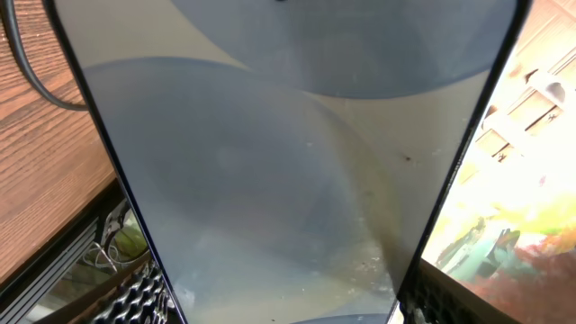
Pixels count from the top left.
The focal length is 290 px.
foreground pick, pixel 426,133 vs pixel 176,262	pixel 426,133
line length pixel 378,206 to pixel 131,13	68 mm
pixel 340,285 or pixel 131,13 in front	pixel 131,13
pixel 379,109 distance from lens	62 mm
